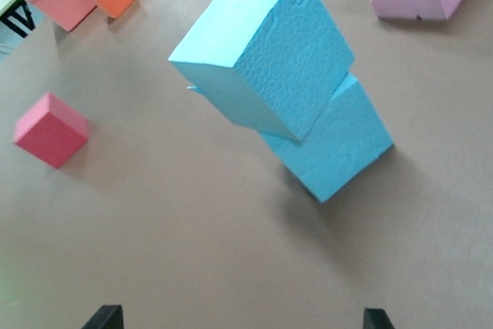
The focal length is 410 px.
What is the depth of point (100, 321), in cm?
13.5
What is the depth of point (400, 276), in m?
0.213
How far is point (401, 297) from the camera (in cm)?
20.6
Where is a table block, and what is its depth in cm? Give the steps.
Pixel: (51, 131)
Opposite edges: (26, 113), (78, 149)
Size in the image = √((78 − 26)² + (149 − 113)²) = 63 px
Physical size ≈ 8.4 cm
Depth = focal length × physical size ÷ size in the image = 410 × 8.4 ÷ 63 = 54.7 cm
